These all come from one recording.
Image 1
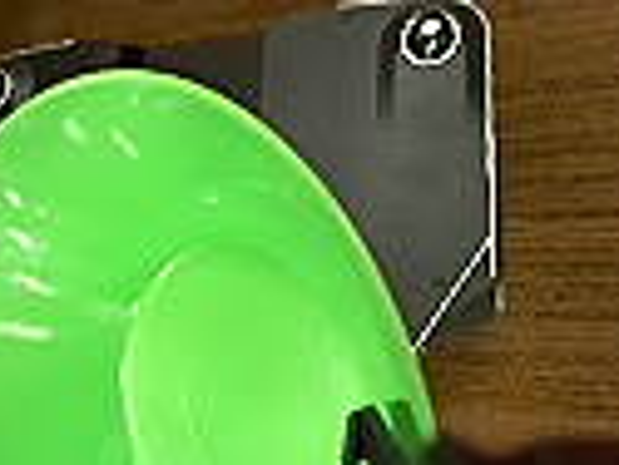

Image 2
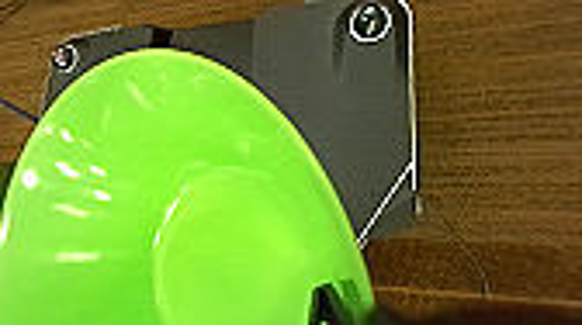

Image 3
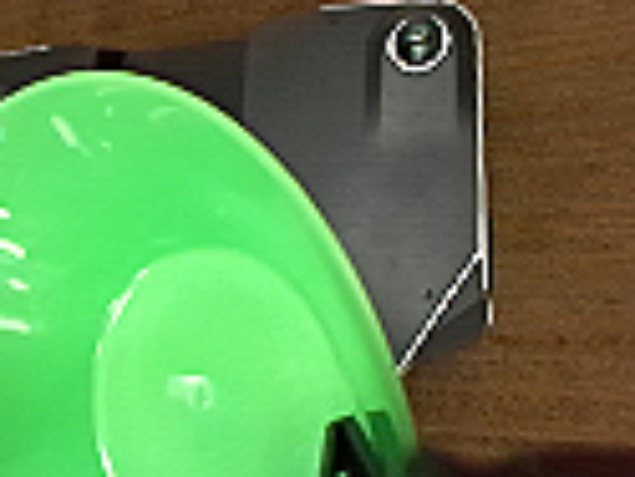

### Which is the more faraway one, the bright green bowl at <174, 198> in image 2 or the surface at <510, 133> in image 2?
The surface at <510, 133> in image 2.

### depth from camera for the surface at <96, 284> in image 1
189 mm.

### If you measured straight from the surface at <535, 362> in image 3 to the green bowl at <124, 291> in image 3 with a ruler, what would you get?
580 mm.

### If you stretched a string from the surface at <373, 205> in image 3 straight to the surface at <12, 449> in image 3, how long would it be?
321 mm.

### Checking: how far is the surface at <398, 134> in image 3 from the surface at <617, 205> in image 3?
345 mm.

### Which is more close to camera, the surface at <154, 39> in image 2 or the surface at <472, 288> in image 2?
The surface at <154, 39> in image 2.

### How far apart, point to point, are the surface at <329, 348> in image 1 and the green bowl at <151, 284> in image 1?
87 mm.

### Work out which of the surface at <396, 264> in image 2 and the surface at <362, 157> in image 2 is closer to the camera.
The surface at <362, 157> in image 2.

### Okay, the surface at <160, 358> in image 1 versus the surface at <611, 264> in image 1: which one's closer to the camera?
The surface at <160, 358> in image 1.

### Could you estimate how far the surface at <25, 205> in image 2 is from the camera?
164 mm.

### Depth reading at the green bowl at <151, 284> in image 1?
194 mm.

